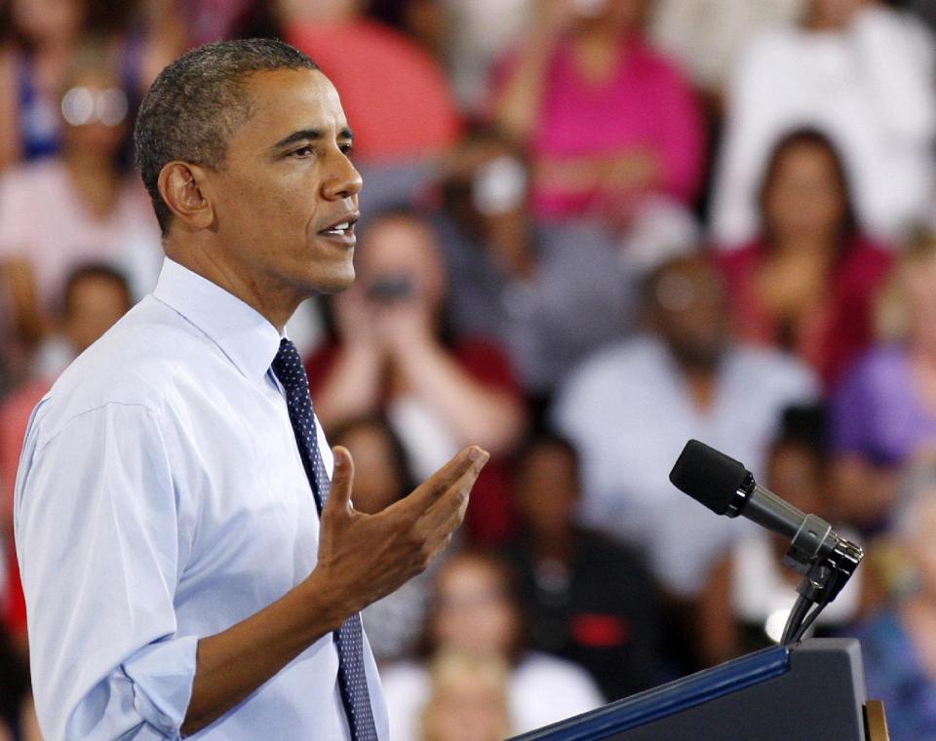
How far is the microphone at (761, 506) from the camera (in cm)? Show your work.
Edge pixels: (677, 457), (837, 549)
Real span parallel to the image plane ≈ 15.3 cm
Span in pixels = √((837 - 677)² + (549 - 457)²) = 185 px
Focal length ≈ 10530 px
Depth = focal length × real span / span in pixels = 10530 × 15.3 / 185 = 870.9 cm
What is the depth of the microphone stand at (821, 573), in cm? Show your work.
Edge pixels: (847, 538), (780, 646)
Real span parallel to the image plane ≈ 10.5 cm
Span in pixels = √((847 - 780)² + (646 - 538)²) = 127 px
Depth = focal length × real span / span in pixels = 10530 × 10.5 / 127 = 870.6 cm
